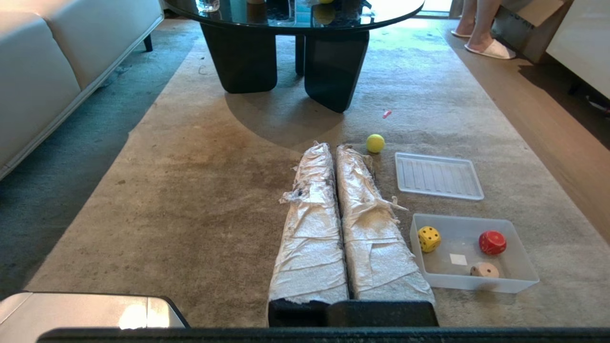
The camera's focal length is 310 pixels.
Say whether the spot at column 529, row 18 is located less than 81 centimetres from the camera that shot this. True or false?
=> false
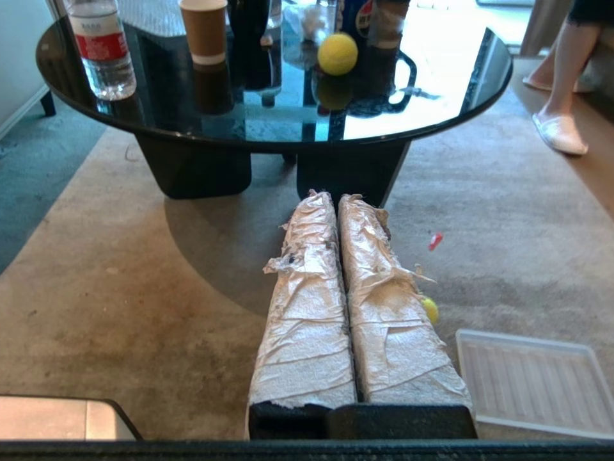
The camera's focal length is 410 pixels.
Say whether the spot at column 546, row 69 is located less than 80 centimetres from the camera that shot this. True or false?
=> false
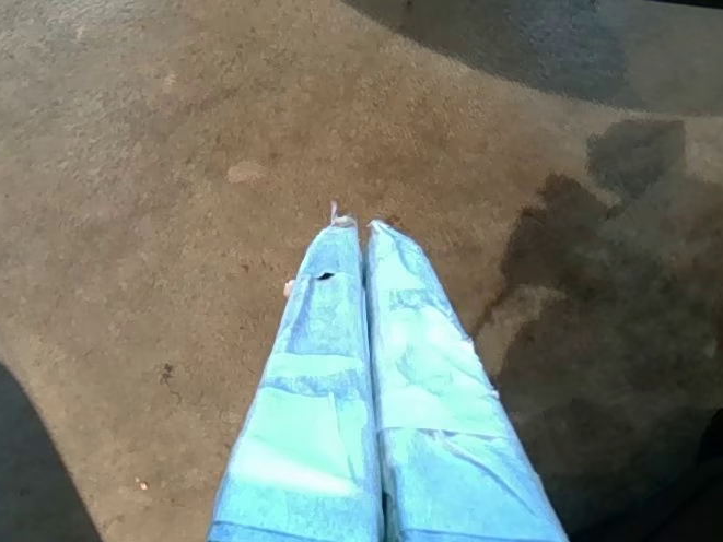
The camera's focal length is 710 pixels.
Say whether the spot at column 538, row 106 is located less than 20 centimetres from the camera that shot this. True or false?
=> false
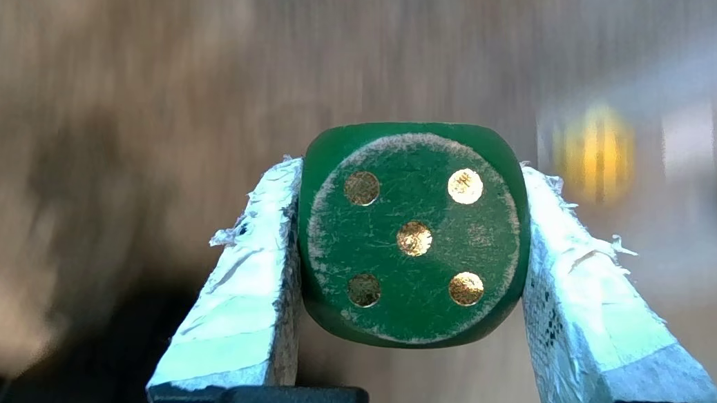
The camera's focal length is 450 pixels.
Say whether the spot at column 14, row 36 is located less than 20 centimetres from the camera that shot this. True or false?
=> false
